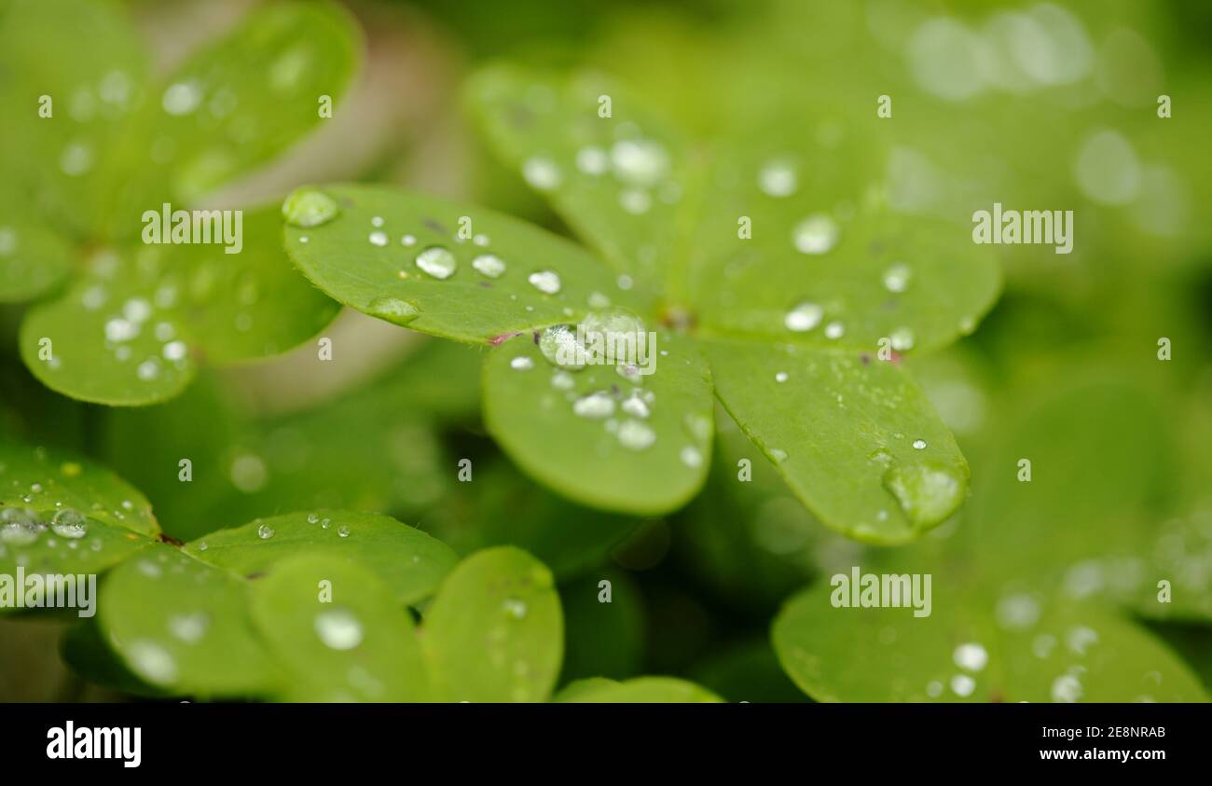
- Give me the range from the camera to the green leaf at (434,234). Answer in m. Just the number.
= 0.050
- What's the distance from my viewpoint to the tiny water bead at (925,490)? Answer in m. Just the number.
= 0.044
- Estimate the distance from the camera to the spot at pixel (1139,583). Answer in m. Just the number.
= 0.062
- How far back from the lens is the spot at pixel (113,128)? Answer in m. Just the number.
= 0.059
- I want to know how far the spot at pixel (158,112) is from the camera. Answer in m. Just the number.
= 0.059
